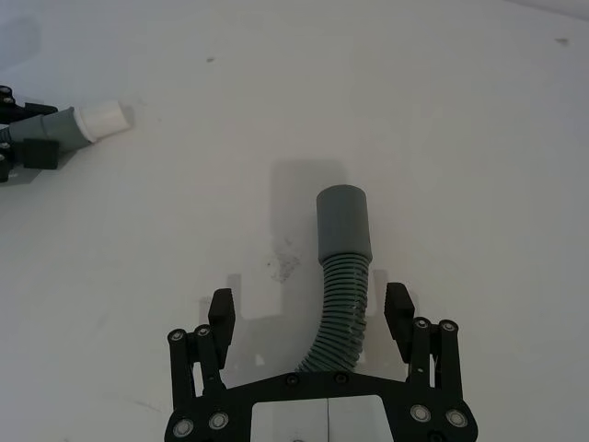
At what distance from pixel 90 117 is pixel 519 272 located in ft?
0.872

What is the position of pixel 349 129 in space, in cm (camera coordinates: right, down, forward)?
(3.4, -5.8, 23.1)

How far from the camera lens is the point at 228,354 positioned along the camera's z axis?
6.95 inches

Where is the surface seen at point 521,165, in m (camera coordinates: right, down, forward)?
(0.132, -0.033, 0.211)

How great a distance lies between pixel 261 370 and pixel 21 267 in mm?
150

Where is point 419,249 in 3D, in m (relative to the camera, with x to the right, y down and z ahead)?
(0.066, 0.015, 0.193)

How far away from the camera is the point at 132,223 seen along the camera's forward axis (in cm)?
21.2

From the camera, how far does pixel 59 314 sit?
0.191 m

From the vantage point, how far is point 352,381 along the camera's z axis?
0.366 ft

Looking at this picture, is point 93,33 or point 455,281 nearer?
point 455,281

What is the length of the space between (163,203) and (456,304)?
0.172 m

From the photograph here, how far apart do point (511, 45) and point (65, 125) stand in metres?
0.304

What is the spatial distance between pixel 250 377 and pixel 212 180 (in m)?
0.115

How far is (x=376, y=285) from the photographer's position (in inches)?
7.32

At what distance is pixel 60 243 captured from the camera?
209mm

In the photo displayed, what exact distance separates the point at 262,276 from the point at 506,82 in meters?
0.205

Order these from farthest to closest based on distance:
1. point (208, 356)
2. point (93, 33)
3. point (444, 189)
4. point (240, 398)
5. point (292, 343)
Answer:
point (93, 33), point (444, 189), point (292, 343), point (208, 356), point (240, 398)

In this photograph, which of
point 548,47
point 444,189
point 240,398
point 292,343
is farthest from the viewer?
point 548,47

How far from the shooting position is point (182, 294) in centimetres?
19.2

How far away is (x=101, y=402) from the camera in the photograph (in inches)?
6.66

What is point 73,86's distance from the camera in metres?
0.266

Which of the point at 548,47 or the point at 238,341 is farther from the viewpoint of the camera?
the point at 548,47

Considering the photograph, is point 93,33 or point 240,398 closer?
point 240,398
